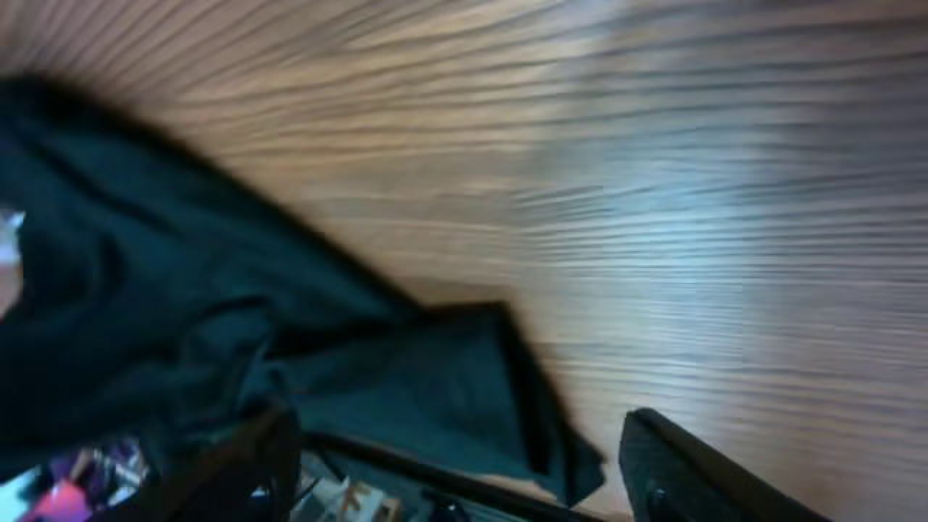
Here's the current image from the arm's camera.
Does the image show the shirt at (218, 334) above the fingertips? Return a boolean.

True

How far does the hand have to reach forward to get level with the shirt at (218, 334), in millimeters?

236 mm

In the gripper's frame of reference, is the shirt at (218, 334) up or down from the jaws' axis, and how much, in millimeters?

Down 134 mm

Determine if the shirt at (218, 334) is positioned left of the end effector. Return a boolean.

True

